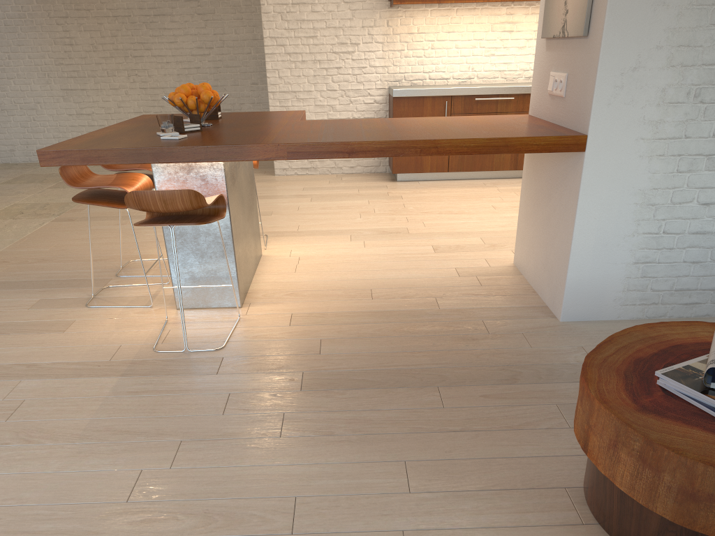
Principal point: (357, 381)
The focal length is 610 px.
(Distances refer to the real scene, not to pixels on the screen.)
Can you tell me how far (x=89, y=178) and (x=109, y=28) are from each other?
18.4ft

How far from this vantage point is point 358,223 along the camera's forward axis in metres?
5.09

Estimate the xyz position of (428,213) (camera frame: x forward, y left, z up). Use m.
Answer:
(5.33, -0.62, 1.47)

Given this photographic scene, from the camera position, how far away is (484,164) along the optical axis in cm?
652

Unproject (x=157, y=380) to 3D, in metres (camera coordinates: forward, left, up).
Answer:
(2.74, 0.90, 0.01)

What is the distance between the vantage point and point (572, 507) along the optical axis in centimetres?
192

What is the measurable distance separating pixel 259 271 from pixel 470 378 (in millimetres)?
1917

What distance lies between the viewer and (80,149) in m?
2.75

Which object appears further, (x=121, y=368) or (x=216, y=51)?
(x=216, y=51)

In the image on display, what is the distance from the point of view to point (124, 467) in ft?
7.10

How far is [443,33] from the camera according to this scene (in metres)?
6.45

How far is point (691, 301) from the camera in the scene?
3.17 meters

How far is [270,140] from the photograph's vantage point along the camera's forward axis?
2.85m

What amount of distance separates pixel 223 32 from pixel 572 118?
6.38 m

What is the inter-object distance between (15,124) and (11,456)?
7.79 meters

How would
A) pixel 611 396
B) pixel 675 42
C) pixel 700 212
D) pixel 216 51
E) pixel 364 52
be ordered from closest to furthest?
pixel 611 396 < pixel 675 42 < pixel 700 212 < pixel 364 52 < pixel 216 51

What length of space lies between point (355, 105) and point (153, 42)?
304cm

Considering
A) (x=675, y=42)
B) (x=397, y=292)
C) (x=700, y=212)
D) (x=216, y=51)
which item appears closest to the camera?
(x=675, y=42)

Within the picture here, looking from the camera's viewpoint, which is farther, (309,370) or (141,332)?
(141,332)

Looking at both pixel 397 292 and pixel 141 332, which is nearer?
pixel 141 332

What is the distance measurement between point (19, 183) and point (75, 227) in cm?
263

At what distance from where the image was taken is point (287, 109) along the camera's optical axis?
22.2ft

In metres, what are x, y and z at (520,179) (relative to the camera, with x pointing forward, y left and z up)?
(6.58, -1.76, 2.18)
